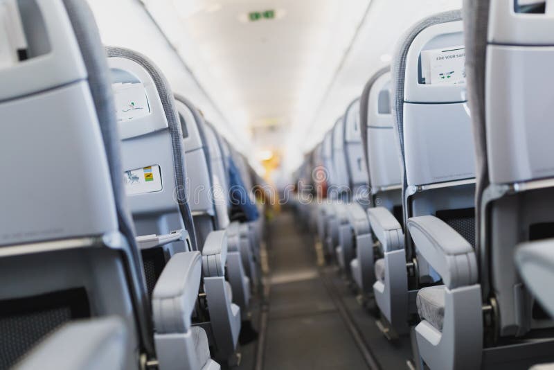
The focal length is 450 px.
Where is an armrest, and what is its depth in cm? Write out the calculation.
Location: (176, 292)
Opposite edges: (165, 332), (188, 251)
Size in the image = √((188 − 165)² + (332 − 251)²) = 84 px
Actual size ≈ 15.7 cm
Depth = focal length × actual size ÷ size in the image = 450 × 15.7 ÷ 84 = 84.1 cm
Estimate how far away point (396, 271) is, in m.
1.297
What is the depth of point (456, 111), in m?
1.179
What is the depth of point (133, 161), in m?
1.207
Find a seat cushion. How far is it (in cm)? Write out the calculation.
Location: (431, 305)
Opposite edges: (429, 287), (435, 328)
Size in the image = √((435 − 429)² + (328 − 287)²) = 41 px
Actual size ≈ 9.3 cm
Depth = focal length × actual size ÷ size in the image = 450 × 9.3 ÷ 41 = 102.1 cm
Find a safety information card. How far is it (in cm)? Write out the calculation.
Location: (443, 66)
Opposite edges: (421, 68), (465, 64)
Size in the image = √((465 − 421)² + (68 − 64)²) = 44 px
Actual size ≈ 11.6 cm
Depth = focal length × actual size ÷ size in the image = 450 × 11.6 ÷ 44 = 118.6 cm
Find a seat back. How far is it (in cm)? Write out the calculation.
Location: (435, 127)
Opposite edges: (431, 16), (437, 276)
Size in the image = √((437 − 431)² + (276 − 16)²) = 260 px
Actual size ≈ 68.7 cm
Depth = focal length × actual size ÷ size in the image = 450 × 68.7 ÷ 260 = 118.9 cm
